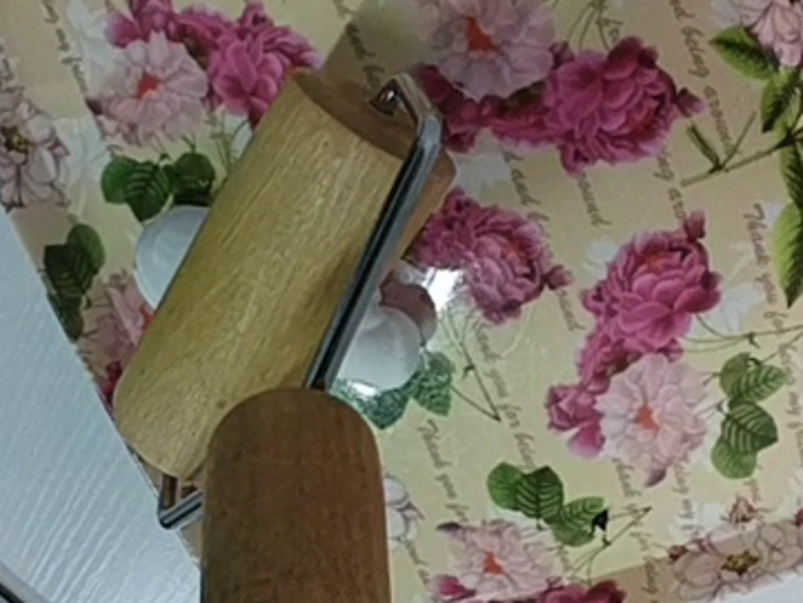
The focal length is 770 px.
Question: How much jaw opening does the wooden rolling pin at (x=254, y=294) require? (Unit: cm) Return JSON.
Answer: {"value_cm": 3.2}

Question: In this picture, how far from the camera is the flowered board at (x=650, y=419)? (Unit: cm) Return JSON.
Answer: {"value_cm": 18.4}

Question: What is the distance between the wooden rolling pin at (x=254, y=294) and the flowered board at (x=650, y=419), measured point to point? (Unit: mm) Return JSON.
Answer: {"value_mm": 109}

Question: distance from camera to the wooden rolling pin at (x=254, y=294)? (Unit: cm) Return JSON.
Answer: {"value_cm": 15.0}

